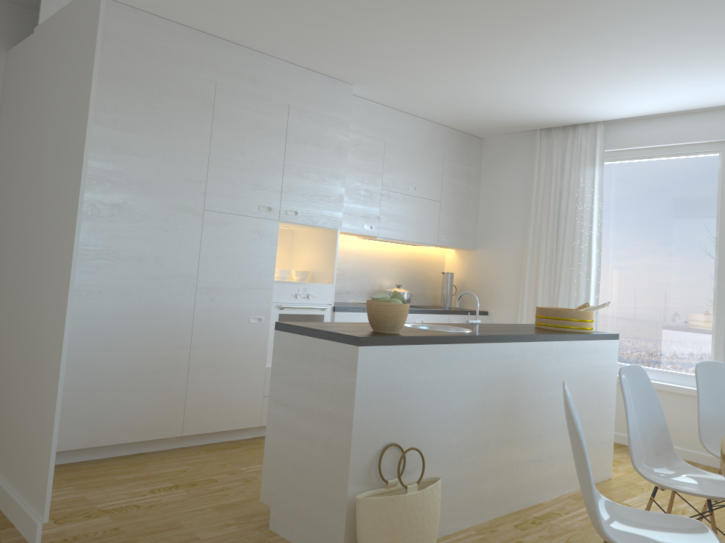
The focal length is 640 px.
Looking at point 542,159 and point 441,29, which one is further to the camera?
point 542,159

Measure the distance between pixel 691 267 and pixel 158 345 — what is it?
13.3 ft

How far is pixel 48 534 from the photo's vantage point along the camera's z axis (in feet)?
9.24

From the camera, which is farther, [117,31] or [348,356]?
[117,31]

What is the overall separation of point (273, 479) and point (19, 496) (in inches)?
44.2

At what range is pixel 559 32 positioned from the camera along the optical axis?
365cm

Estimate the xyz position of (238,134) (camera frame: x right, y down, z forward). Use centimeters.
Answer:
(-84, -93, 430)

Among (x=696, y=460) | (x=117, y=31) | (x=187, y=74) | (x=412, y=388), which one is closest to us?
(x=412, y=388)

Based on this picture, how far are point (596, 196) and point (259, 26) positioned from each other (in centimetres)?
325

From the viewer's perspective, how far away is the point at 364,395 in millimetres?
2728

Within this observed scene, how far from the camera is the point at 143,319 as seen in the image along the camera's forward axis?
3.93 meters

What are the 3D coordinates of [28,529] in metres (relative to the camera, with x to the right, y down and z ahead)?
(-1.39, 1.07, 2.74)

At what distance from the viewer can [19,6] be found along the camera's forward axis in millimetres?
3878

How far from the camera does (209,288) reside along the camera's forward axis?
422cm

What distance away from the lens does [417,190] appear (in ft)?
19.2

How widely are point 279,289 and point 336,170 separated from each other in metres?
1.03

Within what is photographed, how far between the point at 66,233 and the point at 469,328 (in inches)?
85.5

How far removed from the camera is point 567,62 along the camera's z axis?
4.12m

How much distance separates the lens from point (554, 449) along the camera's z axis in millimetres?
3810

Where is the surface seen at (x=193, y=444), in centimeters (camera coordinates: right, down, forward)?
(-111, 114, 431)

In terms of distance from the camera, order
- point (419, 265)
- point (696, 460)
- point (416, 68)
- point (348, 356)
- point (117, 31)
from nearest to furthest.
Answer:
1. point (348, 356)
2. point (117, 31)
3. point (416, 68)
4. point (696, 460)
5. point (419, 265)

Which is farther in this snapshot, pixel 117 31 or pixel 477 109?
pixel 477 109

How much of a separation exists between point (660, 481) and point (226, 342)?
2731mm
